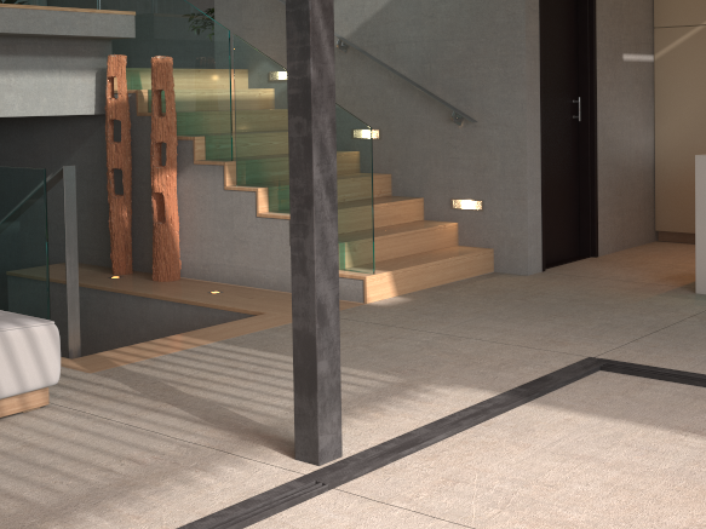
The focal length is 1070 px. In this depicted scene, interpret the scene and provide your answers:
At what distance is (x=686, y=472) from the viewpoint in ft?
12.4

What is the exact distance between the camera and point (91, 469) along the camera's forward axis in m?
4.03

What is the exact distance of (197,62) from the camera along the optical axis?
7.78 m

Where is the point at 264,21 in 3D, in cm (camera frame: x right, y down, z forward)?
(-77, -209, 915)

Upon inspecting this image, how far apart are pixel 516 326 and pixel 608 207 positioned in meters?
2.81

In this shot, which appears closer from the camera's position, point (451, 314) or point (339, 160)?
point (451, 314)

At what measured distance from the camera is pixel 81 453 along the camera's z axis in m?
4.21

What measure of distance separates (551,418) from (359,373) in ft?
3.55

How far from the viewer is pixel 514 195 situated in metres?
7.68

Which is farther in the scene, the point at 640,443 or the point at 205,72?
the point at 205,72

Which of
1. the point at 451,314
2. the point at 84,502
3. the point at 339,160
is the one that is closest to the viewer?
the point at 84,502

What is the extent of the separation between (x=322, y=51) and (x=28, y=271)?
2.52 m

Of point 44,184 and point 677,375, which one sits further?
point 44,184

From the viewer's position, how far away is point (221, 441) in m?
4.28

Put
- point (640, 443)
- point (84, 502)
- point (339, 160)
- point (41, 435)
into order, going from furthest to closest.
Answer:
point (339, 160) → point (41, 435) → point (640, 443) → point (84, 502)

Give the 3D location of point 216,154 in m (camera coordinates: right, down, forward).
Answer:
(-0.98, -0.80, 7.77)

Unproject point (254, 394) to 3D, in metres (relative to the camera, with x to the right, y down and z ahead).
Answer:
(-0.43, 0.57, 4.91)

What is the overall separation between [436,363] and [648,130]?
14.8 ft

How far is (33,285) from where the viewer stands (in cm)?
560

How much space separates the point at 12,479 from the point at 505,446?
5.80 feet

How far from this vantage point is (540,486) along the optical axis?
3723mm

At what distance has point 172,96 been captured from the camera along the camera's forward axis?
774cm

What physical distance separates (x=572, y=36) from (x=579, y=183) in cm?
117
